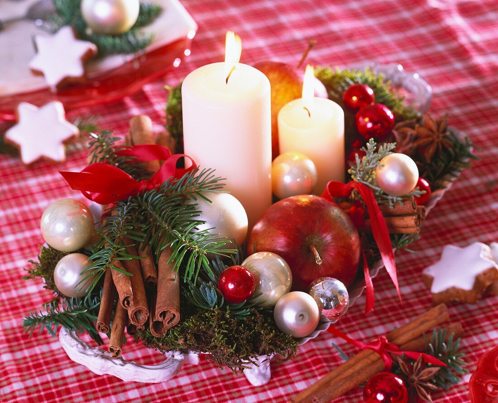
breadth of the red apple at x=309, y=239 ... 3in
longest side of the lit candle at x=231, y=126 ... 6in
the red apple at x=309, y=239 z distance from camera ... 26in
